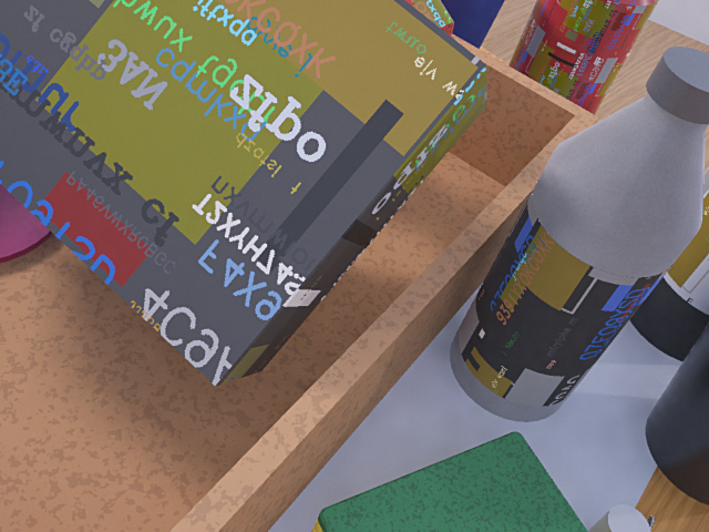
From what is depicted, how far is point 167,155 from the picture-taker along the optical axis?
29.8 cm

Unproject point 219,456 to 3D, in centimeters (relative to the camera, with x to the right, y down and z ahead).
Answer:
(-6.0, 8.4, 34.3)

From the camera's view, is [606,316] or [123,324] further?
[123,324]

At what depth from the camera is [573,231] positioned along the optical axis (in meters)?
0.31

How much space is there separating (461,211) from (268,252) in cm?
23.0

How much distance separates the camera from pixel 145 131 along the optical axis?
300 mm

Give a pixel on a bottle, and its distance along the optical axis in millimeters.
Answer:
[588,246], 310 millimeters

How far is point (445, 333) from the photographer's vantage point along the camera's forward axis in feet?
1.40

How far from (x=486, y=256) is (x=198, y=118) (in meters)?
0.18

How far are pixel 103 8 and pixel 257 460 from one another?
0.18m

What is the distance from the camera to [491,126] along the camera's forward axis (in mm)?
503

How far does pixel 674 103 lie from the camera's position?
28.0 centimetres

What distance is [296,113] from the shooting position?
0.29m

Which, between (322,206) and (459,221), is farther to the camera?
(459,221)

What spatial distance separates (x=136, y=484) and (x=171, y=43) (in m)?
0.18

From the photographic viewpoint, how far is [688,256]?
420 mm

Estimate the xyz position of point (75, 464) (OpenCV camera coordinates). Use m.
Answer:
(-0.117, 0.084, 0.325)
